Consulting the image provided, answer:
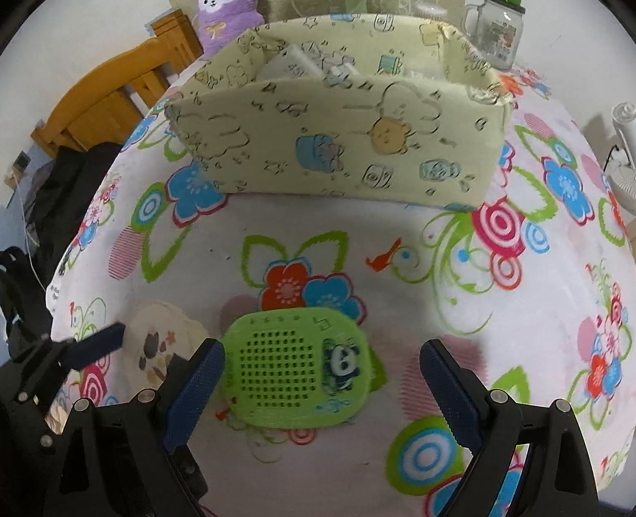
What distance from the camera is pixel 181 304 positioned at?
17.3 cm

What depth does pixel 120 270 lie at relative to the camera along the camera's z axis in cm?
19.7

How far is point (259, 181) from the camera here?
0.581 ft

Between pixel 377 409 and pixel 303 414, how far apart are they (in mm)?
44

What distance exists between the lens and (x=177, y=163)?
23.9 centimetres

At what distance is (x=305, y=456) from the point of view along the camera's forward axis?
0.402ft

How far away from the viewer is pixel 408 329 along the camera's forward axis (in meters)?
0.145

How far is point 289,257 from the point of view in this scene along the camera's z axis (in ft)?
0.573

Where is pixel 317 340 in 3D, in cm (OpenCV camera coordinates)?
(-0.1, 4.7, 14.3)

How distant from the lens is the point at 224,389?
139 mm

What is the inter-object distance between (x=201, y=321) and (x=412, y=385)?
146 millimetres

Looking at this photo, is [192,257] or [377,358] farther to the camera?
[192,257]

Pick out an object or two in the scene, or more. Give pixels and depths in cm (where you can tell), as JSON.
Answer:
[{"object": "white fan", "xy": [634, 168]}, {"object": "purple plush toy", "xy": [228, 13]}, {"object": "green perforated panda case", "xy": [295, 369], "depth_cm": 13.7}, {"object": "pale yellow cartoon-print storage box", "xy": [324, 151], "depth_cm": 13.8}, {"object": "round case", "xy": [156, 349], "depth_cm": 13.0}]

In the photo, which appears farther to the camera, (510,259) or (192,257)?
(192,257)

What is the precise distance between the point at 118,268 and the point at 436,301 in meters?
0.276

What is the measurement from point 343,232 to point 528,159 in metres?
0.213

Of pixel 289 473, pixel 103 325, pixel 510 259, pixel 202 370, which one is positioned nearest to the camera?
pixel 202 370

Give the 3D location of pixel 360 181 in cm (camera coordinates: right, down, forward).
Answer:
(2.7, -4.9, 15.7)
